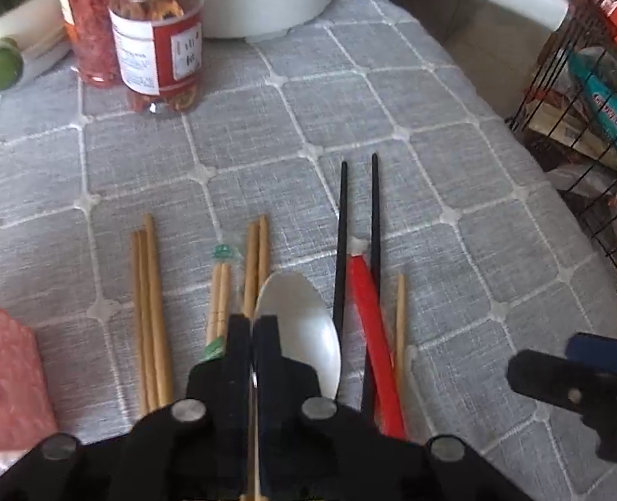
the camera and the point at 413,274 more than 39 centimeters apart?
Options: No | Yes
No
the camera and the point at 419,282 more than 50 centimeters apart?
Options: No | Yes
No
the camera and the point at 270,441 more than 4 centimeters apart?
Options: Yes | No
Yes
the camera and the point at 452,67 more than 40 centimeters apart?
Options: Yes | No
No
the camera and the point at 417,39 more than 10 centimeters apart?
Options: No | Yes
Yes
the camera and the point at 414,318 more than 40 centimeters apart?
Options: Yes | No
No
depth of the point at 46,222
Options: 68 centimeters | 38 centimeters | 21 centimeters
21 centimeters
Tell me the distance between the point at 417,39 and the point at 270,441.
Options: 37 centimeters | 19 centimeters
37 centimeters
